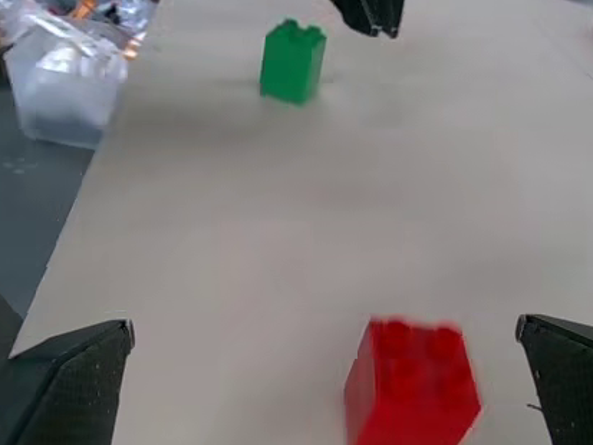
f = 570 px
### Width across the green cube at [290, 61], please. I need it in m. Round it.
0.04 metres.

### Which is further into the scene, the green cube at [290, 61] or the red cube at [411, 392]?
The green cube.

